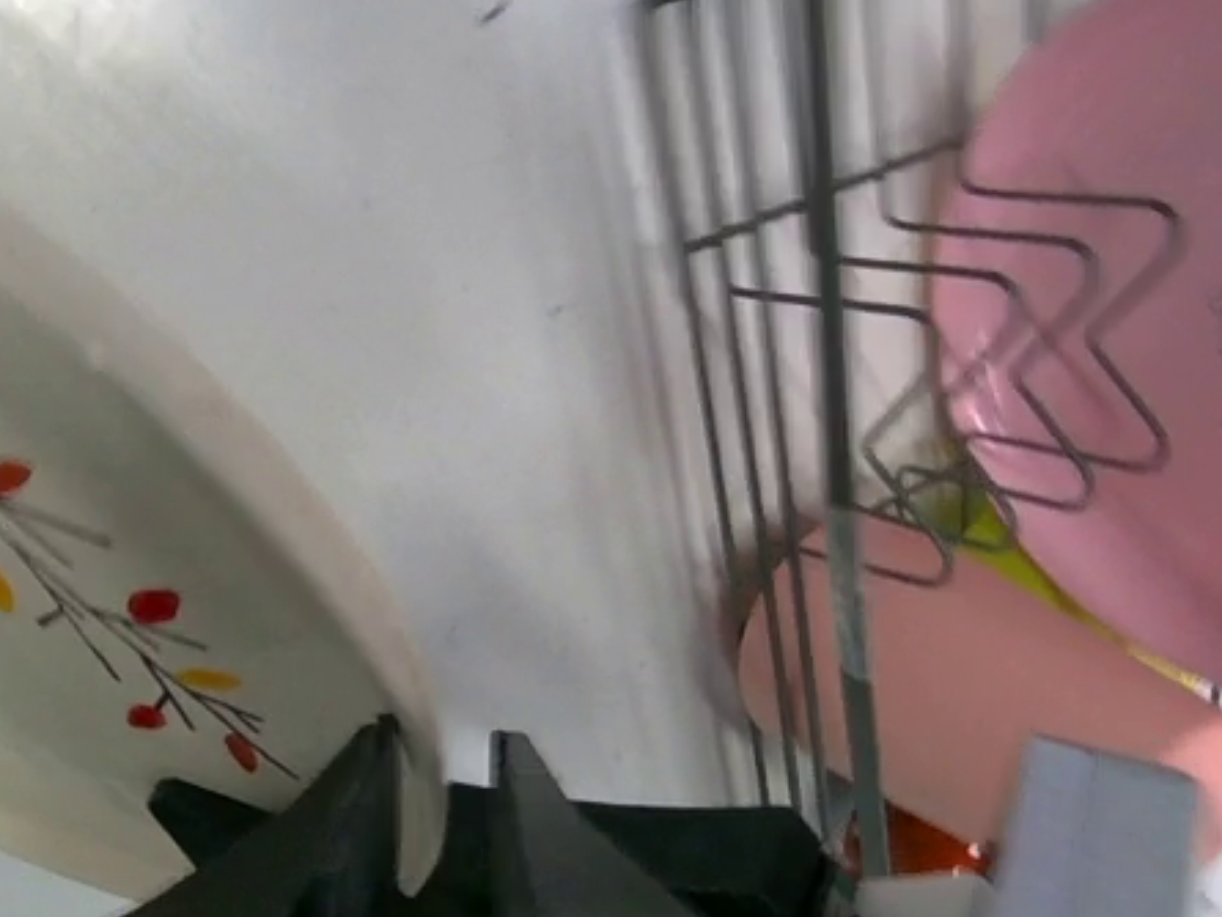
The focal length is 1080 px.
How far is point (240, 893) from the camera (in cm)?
8.7
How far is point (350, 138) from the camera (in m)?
0.270
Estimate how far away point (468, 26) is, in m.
0.271
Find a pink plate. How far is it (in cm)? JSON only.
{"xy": [1209, 91], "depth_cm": 25.6}
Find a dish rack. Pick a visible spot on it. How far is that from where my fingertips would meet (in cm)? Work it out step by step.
Where the fingertips would meet: at (444, 747), depth ~ 14.9 cm
Dish rack: at (805, 130), depth ~ 32.3 cm
Forward = object depth - fingertip depth = 32.3 - 14.9 = 17.4 cm
Right of the fingertips ~ 10.2 cm
Down from the fingertips ~ -16.6 cm
Straight-line distance = sqrt(forward**2 + right**2 + down**2) = sqrt(17.4**2 + 10.2**2 + (-16.6)**2) = 26.1 cm
